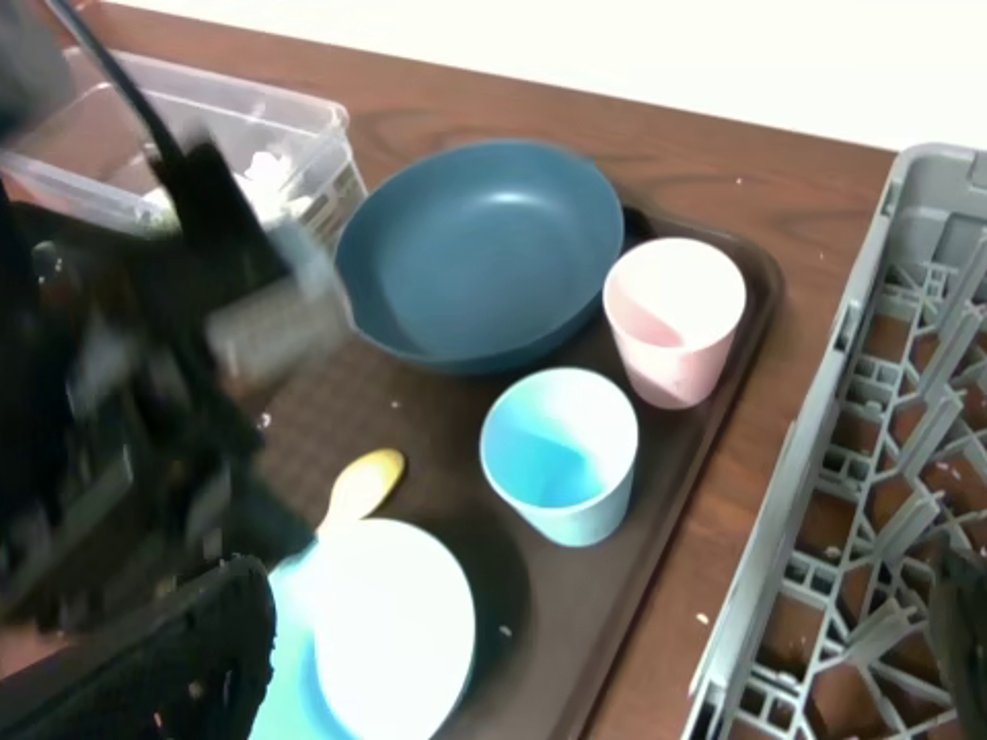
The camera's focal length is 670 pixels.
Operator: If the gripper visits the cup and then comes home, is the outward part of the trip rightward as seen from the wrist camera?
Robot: yes
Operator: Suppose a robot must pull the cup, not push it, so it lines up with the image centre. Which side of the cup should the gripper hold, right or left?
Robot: left
